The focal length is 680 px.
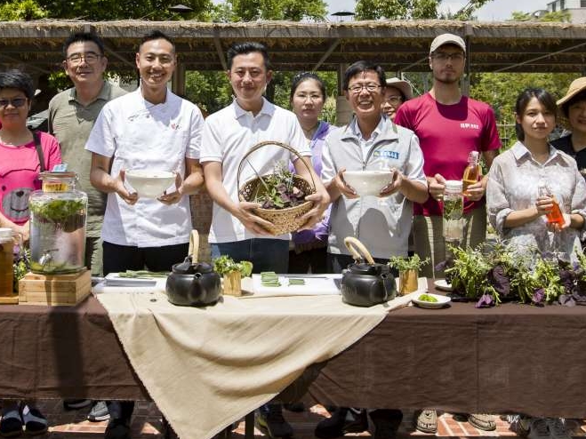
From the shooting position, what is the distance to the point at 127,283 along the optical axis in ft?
10.8

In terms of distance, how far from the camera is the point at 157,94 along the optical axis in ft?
11.3

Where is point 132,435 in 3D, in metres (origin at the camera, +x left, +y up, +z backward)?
(0.88, -1.17, -3.92)

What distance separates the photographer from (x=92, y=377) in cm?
284

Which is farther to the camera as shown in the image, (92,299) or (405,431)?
(405,431)

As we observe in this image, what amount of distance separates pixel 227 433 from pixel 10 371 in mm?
912

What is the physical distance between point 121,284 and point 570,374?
1993mm

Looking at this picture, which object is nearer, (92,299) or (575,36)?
(92,299)

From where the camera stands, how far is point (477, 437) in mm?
3891

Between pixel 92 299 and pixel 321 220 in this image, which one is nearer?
pixel 92 299

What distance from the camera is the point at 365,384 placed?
2803mm

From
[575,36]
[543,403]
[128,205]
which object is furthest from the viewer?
[575,36]

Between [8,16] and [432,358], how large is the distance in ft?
50.7

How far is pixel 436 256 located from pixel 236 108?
160cm

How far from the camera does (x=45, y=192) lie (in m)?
2.96

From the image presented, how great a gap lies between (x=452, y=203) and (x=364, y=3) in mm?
17267

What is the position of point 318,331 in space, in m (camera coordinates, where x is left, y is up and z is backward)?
(-0.10, -0.44, -2.77)

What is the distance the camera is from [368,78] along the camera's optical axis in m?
3.48

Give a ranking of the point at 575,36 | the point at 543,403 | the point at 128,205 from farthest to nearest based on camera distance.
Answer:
1. the point at 575,36
2. the point at 128,205
3. the point at 543,403

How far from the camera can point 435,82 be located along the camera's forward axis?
3860mm

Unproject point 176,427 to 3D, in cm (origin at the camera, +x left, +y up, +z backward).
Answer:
(46, -81, -279)

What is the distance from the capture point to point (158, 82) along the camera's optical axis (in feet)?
11.0

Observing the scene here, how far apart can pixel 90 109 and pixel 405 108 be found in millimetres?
1899
